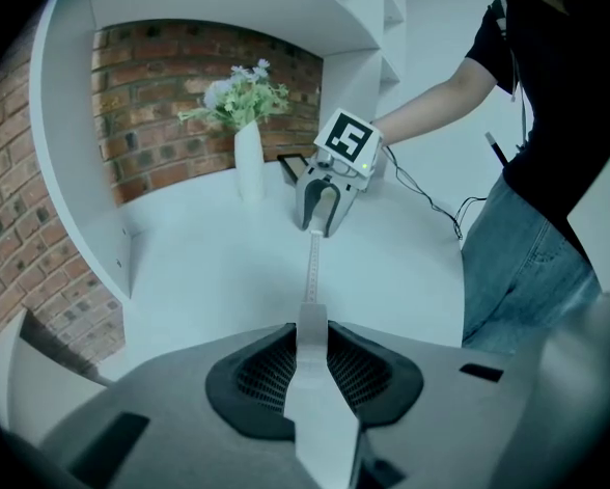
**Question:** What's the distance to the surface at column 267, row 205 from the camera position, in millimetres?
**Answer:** 397 mm

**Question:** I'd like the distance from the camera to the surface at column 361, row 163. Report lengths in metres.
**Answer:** 0.192 m

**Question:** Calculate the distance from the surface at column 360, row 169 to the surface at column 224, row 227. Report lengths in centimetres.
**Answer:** 27.4 cm

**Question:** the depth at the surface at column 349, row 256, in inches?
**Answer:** 9.9 in

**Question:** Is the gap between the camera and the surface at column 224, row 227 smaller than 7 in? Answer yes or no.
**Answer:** no

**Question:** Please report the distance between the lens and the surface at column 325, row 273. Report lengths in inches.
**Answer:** 8.7 in

